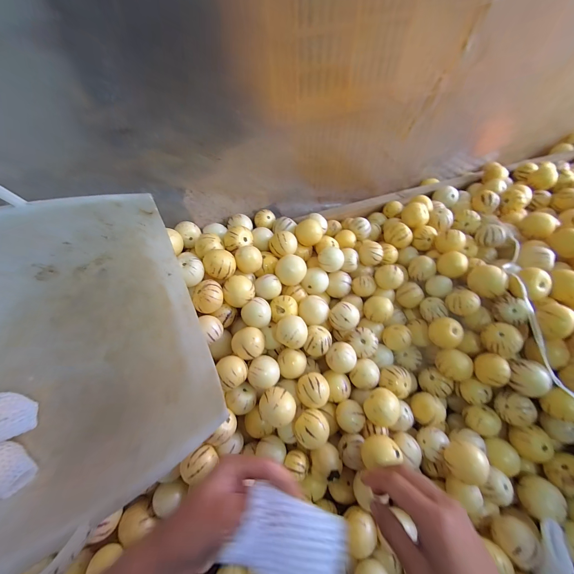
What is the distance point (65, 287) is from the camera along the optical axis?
0.401 metres

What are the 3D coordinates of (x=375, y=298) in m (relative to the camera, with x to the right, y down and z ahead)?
(0.158, 0.021, 0.459)

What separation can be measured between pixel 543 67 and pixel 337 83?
41.3cm

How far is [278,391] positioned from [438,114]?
1.840 ft

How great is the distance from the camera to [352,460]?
0.378 m

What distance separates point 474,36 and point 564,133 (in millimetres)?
615

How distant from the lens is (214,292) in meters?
0.398

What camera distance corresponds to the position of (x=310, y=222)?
0.490m

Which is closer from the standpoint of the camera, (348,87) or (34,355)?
(34,355)

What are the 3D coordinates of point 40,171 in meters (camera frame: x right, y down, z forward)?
(-1.018, -0.477, 1.065)

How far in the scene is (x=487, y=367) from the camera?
15.21 inches

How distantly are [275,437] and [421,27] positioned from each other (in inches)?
26.23

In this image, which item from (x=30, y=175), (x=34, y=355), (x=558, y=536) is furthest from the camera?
(x=30, y=175)

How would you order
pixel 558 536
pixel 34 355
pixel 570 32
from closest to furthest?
1. pixel 558 536
2. pixel 34 355
3. pixel 570 32

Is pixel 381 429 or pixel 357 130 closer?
pixel 381 429

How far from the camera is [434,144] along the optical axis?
56.9cm

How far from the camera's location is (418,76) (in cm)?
42.3

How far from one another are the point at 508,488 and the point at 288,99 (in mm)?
663

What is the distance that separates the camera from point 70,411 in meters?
0.367

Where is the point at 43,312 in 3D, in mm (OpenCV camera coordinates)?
(-377, 40, 400)

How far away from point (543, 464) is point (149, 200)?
686 millimetres

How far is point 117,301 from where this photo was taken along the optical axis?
38.3 cm

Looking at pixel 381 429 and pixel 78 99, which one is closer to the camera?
pixel 381 429
